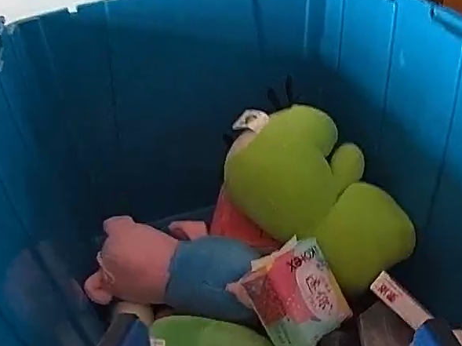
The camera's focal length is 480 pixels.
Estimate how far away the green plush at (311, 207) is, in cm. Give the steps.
Actual span ≈ 12.0 cm
Endpoints: (278, 239), (363, 161)
Apparent span = √((363 - 278)² + (239 - 161)²) = 115 px
Depth = focal length · actual span / apparent span = 480 · 12.0 / 115 = 50.1 cm
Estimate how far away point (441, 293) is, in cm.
45.8
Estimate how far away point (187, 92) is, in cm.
54.6
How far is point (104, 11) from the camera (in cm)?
46.2
